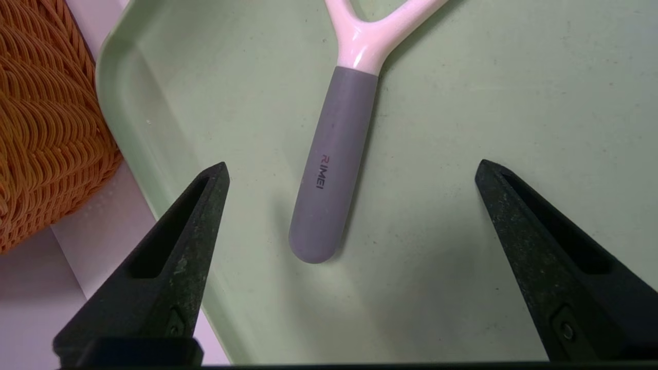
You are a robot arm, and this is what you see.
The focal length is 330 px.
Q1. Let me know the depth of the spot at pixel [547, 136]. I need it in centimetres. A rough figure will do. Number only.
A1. 11

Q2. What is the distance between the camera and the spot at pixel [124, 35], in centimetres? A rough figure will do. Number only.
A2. 19

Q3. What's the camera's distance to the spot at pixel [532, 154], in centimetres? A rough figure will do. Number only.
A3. 12

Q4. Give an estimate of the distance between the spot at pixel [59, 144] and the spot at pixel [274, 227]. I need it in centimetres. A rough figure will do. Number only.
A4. 12

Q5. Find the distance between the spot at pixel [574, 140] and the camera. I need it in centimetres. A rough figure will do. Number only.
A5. 11

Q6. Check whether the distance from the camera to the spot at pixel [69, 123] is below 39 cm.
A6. Yes.

